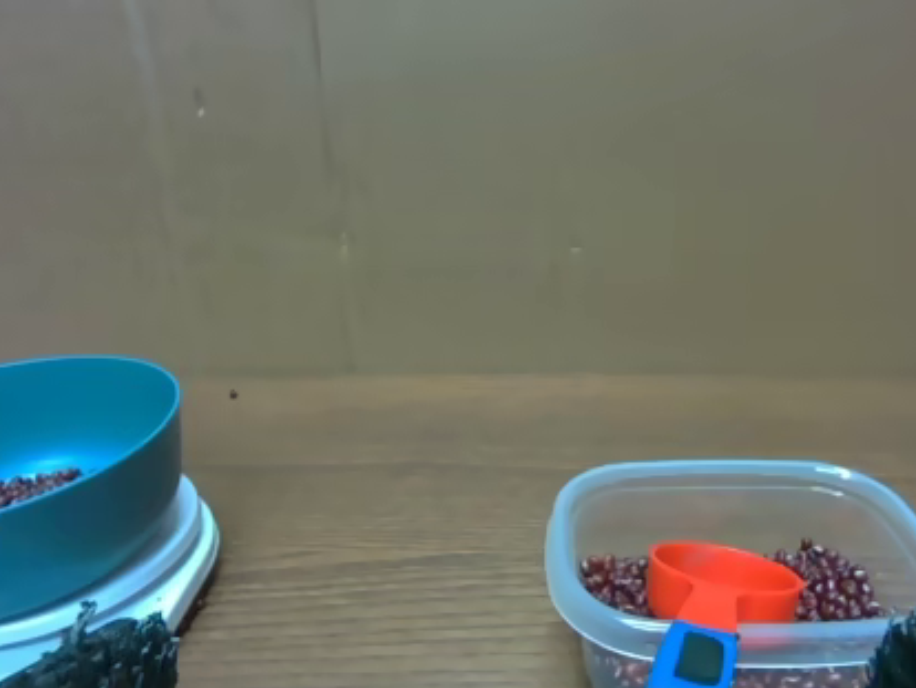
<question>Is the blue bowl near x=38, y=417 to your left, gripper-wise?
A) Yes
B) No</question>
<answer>A) Yes</answer>
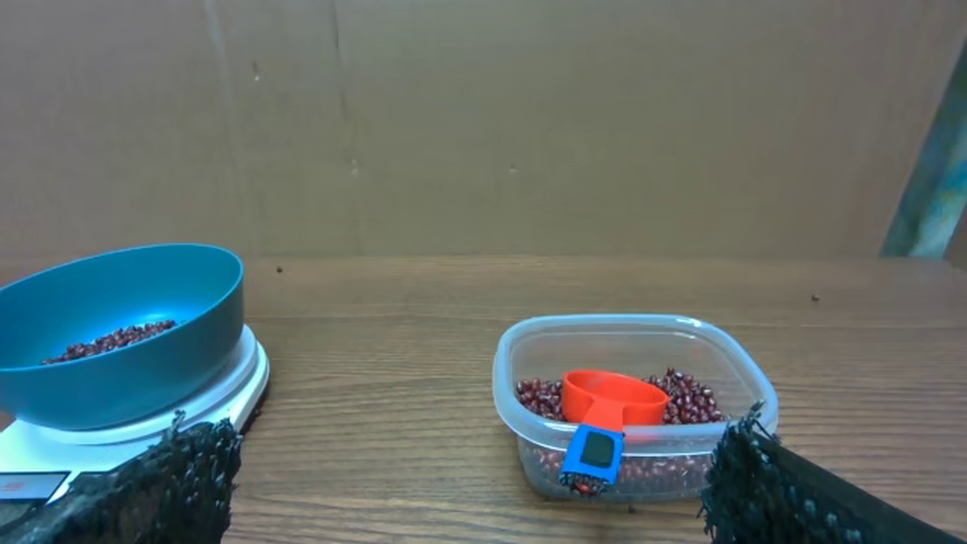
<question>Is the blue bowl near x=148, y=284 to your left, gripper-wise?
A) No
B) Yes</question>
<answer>B) Yes</answer>
